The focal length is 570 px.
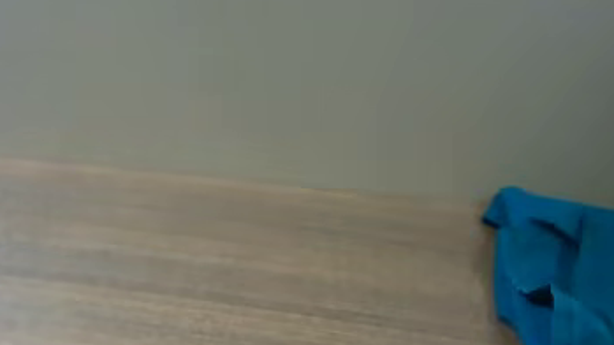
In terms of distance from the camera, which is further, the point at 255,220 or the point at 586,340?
the point at 255,220

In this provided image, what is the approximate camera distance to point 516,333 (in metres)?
0.408

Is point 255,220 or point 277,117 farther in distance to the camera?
point 277,117

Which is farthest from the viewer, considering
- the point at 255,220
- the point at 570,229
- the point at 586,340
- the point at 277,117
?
the point at 277,117

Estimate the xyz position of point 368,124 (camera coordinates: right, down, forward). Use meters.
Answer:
(0.063, -0.049, 0.596)

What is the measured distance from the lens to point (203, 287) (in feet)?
1.439

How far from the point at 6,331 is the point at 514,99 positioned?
48.5 centimetres

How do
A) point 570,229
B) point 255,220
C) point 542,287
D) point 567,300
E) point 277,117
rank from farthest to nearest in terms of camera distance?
point 277,117
point 255,220
point 570,229
point 542,287
point 567,300

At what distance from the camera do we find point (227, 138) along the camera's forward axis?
2.038ft

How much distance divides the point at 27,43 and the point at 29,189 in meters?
0.155

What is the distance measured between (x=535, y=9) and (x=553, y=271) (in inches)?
9.78

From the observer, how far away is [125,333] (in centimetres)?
38.3

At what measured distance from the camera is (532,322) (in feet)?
1.262

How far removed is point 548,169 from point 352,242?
0.226m

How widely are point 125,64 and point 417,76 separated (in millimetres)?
299

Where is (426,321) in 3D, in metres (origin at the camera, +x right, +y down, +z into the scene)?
(0.088, 0.110, 0.417)

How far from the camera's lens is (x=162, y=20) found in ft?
1.902

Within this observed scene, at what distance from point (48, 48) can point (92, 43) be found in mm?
50

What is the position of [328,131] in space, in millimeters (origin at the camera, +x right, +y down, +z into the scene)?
(22, -42, 604)

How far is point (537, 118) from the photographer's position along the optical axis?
0.572 m

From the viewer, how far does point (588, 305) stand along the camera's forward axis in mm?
373

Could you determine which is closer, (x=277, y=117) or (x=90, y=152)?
(x=277, y=117)

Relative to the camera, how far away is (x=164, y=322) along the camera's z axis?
396 mm
